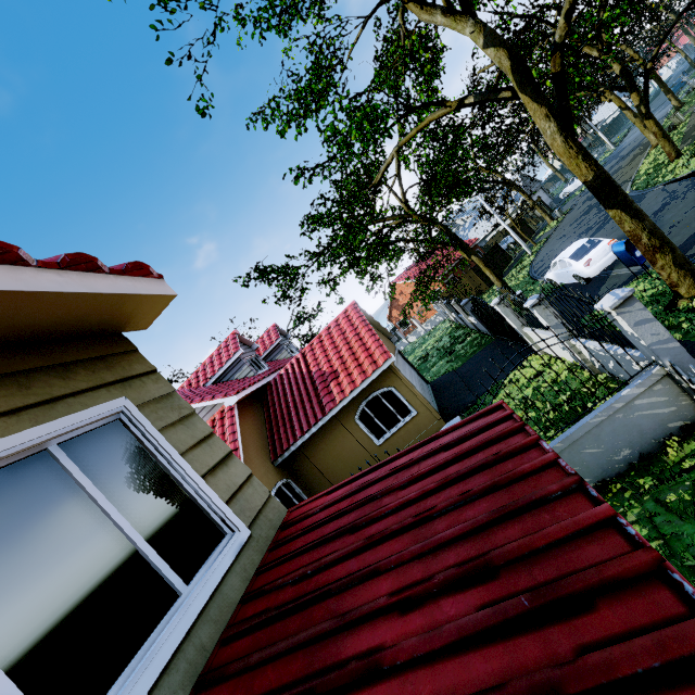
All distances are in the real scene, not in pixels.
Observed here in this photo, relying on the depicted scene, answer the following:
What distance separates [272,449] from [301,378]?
315cm

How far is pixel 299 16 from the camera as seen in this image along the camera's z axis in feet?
32.0

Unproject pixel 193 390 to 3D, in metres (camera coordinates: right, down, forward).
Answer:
(-7.66, 2.14, 17.33)

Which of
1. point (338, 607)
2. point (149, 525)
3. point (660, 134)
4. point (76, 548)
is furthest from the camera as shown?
point (660, 134)

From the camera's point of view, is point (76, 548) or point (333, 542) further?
point (333, 542)

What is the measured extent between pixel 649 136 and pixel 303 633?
3855cm

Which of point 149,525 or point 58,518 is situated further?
point 149,525

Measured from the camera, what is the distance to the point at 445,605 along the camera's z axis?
133cm

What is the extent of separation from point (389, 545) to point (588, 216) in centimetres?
3113

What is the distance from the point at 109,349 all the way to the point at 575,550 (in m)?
3.28

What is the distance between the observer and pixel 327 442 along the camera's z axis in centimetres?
1366

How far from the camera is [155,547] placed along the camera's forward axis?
6.81 feet

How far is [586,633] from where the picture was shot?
3.27ft

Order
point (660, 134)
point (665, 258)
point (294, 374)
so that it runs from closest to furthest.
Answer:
point (665, 258) < point (294, 374) < point (660, 134)

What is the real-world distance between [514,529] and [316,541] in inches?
52.1

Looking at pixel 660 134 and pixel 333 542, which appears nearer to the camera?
pixel 333 542

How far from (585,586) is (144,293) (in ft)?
10.7

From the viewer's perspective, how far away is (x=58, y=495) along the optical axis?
1.88m

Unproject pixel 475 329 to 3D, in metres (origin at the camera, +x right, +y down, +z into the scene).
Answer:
(7.97, -1.12, 21.72)

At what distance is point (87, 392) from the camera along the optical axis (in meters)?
2.42

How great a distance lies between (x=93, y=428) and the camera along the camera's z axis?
7.52 ft

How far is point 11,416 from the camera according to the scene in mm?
1939

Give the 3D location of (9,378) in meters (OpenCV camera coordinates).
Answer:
(-2.02, 0.19, 2.08)
